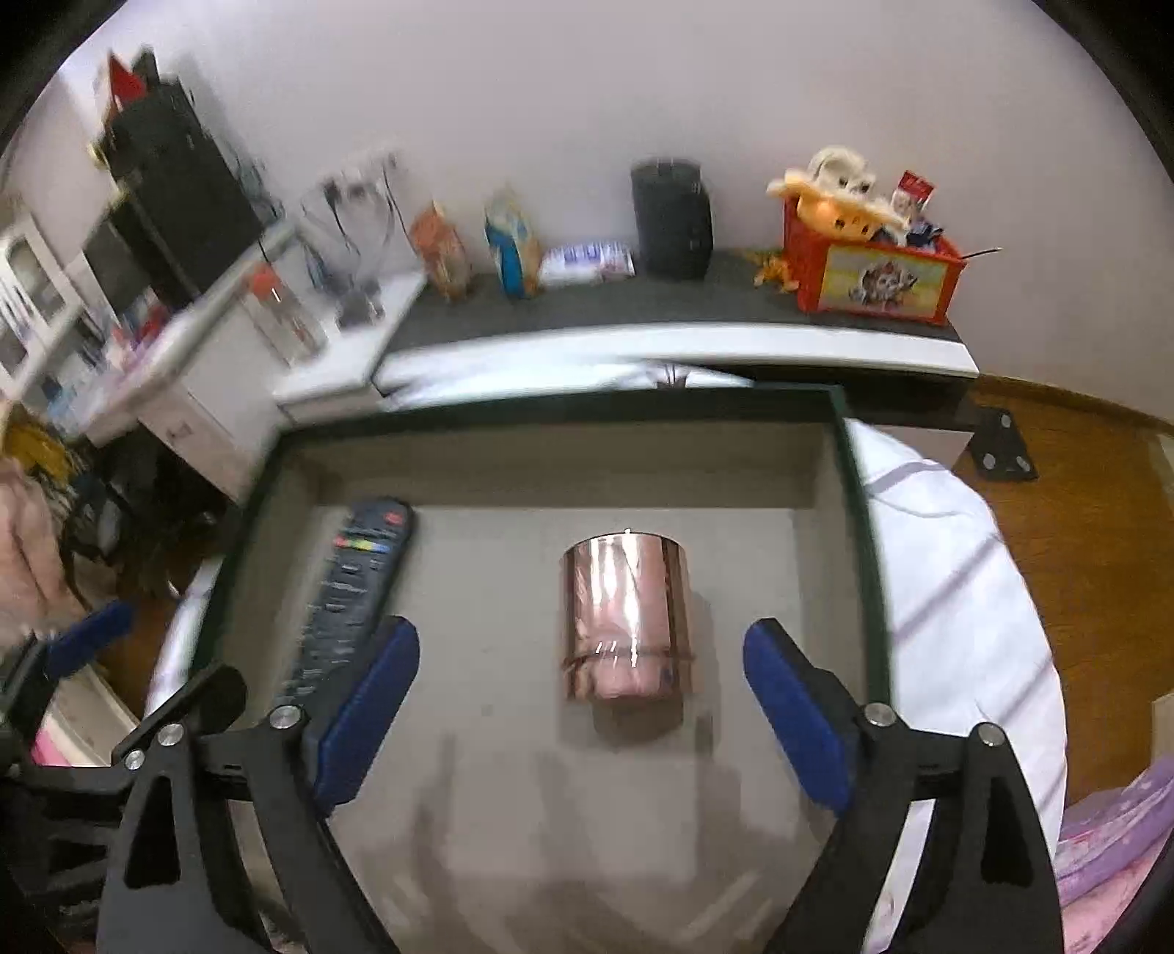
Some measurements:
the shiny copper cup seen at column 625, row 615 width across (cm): 3.7
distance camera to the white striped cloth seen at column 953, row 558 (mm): 150
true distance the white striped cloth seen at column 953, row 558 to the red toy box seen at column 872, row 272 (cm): 69.1
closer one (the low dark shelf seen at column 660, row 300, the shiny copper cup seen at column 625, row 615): shiny copper cup
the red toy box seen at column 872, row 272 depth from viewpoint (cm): 58.3
